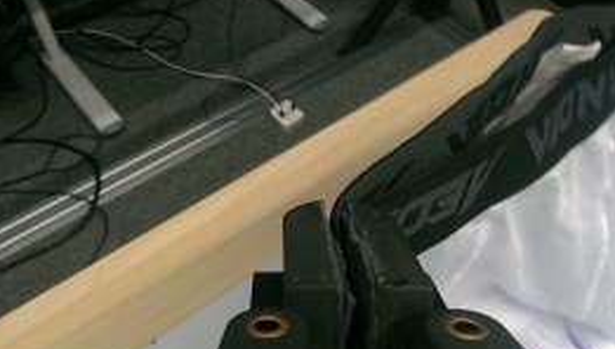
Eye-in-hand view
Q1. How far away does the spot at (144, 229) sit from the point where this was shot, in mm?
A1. 1240

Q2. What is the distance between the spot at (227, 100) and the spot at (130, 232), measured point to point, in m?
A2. 0.498

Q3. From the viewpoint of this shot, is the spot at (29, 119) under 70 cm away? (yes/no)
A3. no

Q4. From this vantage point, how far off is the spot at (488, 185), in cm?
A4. 17.2

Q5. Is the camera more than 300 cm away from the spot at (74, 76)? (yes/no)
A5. no

